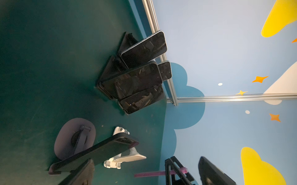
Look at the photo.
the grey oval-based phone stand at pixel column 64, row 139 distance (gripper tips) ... 7.4 inches
